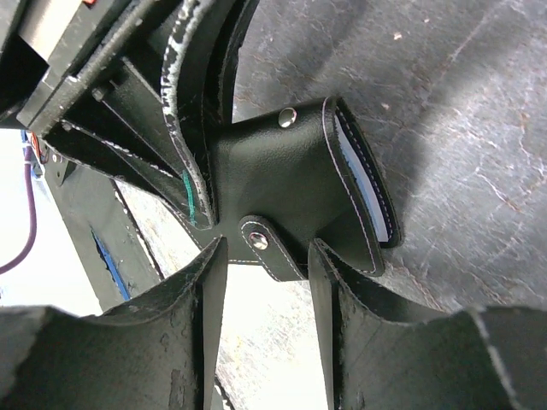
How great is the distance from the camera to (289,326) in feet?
0.597

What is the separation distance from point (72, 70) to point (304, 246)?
100 mm

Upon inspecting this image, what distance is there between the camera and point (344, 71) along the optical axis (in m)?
0.143

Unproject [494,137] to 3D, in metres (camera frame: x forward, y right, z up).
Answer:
(0.112, 0.075, 0.023)

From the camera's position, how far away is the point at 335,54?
0.145 m

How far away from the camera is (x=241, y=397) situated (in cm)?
21.6

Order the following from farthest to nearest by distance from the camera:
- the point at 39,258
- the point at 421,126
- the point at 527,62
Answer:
1. the point at 39,258
2. the point at 421,126
3. the point at 527,62

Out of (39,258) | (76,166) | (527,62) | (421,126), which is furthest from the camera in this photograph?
(39,258)

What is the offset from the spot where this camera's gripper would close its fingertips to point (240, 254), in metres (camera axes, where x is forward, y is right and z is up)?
(0.016, -0.013, -0.006)

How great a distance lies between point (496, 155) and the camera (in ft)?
0.369

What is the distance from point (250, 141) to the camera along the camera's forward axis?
0.385 feet

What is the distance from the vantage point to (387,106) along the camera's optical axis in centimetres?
13.4

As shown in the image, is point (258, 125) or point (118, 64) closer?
point (118, 64)

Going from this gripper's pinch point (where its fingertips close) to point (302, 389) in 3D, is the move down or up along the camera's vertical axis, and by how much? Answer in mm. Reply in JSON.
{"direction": "down", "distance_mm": 82}

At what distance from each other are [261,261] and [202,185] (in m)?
0.048

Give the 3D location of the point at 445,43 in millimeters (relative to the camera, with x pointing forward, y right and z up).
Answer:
(118, 62, 58)

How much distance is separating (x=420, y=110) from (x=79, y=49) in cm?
11.2

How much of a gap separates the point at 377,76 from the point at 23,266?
0.583 m

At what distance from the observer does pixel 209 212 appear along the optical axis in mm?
145

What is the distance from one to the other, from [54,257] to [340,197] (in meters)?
0.417

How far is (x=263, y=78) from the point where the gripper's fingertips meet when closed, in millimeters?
86

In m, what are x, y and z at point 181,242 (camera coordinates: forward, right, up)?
(0.236, -0.064, -0.025)

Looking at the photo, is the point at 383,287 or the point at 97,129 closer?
the point at 383,287

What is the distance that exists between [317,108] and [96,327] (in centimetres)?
8.6

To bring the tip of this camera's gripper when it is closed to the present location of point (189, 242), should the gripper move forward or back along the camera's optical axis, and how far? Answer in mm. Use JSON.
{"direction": "forward", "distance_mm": 81}

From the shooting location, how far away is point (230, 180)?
5.23 inches
